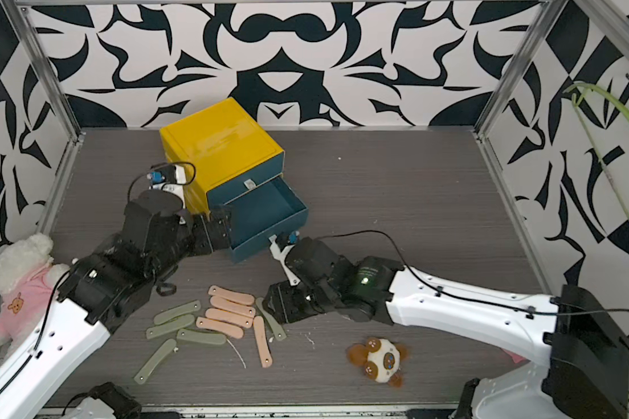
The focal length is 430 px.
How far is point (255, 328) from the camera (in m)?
0.873
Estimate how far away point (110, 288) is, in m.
0.484
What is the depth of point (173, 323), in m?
0.875
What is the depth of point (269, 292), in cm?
73.8
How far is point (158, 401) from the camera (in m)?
0.796
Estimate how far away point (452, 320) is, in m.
0.505
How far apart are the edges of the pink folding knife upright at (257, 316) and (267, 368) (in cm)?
9.8
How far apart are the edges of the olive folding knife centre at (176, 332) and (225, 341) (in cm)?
10.0
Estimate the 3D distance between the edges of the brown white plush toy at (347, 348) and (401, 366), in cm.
10.2
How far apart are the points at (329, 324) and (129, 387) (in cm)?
40.7
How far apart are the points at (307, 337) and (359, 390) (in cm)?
13.3
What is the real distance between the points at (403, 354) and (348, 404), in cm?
13.7
